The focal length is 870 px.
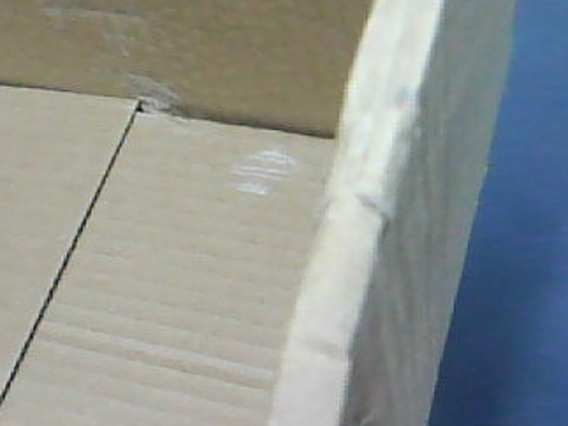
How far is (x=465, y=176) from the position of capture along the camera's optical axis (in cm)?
16.4

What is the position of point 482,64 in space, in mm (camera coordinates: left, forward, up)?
(-34, 149, 25)

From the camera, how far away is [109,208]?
0.333m

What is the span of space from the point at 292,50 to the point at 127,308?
0.373ft

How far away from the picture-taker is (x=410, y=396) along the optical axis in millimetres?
149

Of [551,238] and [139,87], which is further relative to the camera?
[551,238]

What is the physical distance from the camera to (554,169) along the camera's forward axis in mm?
505

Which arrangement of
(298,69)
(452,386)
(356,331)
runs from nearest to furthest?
(356,331), (298,69), (452,386)

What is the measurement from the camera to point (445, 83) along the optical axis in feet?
0.377

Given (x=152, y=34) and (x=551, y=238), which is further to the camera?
(x=551, y=238)

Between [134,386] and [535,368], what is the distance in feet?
0.707

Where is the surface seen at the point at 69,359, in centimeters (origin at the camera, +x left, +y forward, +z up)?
(8.0, 32.3, -5.5)

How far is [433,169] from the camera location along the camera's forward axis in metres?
0.123

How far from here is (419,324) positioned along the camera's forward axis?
0.473 ft

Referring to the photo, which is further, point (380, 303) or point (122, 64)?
point (122, 64)

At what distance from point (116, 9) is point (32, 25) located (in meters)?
0.037

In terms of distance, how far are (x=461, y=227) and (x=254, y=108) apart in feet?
0.616

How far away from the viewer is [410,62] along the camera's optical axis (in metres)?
0.099

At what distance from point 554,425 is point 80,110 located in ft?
0.880

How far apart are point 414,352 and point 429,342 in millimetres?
24

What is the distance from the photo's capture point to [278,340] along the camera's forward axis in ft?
0.994

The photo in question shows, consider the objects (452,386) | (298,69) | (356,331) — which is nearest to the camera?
(356,331)

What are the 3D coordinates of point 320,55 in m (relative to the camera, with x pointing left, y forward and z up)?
(-0.012, 0.297, 0.053)
